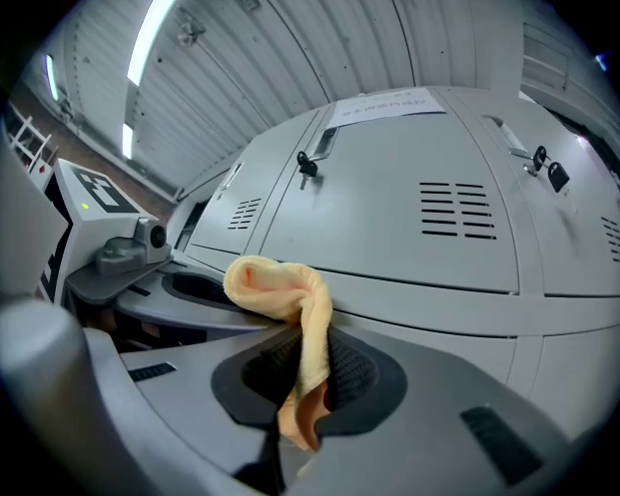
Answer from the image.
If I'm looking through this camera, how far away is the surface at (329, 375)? Estimated at 87 millimetres.
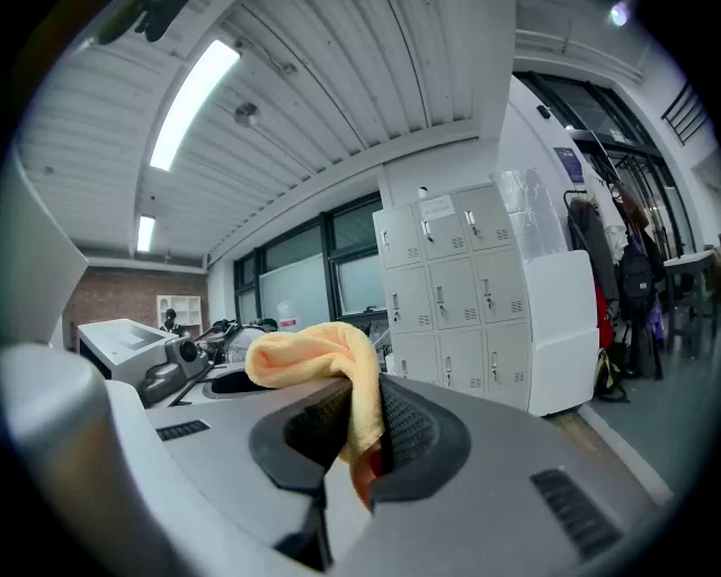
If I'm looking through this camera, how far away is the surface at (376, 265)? Estimated at 2174 millimetres.
